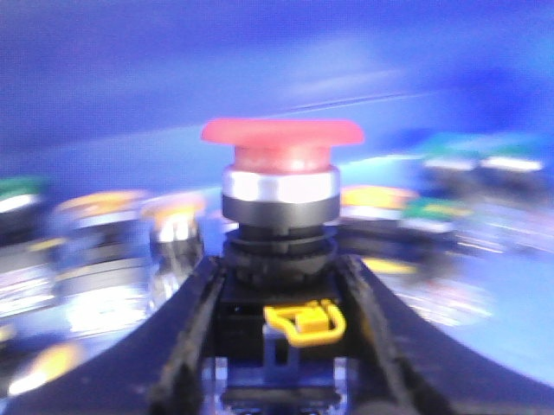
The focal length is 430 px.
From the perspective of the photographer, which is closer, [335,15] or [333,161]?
[335,15]

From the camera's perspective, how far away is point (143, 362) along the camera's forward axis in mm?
66

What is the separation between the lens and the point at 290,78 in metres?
0.246

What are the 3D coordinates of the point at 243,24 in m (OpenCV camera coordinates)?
(-0.015, -0.075, 0.193)

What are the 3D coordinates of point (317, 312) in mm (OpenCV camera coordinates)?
(9, 28, 96)

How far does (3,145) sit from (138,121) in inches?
3.04

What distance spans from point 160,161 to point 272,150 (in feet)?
0.649

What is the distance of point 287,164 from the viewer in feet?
0.321

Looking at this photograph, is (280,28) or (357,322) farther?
(280,28)

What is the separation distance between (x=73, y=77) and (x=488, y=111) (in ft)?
0.862

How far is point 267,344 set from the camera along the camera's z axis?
0.095 metres

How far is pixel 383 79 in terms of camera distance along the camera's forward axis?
272 millimetres

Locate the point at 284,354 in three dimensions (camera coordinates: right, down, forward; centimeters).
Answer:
(0.2, 3.7, 9.6)

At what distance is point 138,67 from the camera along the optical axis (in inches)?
8.19

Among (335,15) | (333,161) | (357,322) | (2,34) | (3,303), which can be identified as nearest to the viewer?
(357,322)

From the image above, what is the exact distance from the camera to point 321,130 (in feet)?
0.315

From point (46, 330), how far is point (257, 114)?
0.576 ft

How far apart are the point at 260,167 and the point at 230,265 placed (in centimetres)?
2.6

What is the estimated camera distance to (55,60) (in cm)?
19.2

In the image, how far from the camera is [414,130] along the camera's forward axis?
0.299m

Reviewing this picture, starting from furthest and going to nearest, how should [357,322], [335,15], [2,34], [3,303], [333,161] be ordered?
[333,161]
[3,303]
[335,15]
[2,34]
[357,322]

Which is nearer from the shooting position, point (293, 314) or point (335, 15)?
point (293, 314)

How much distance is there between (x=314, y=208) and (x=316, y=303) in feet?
0.071
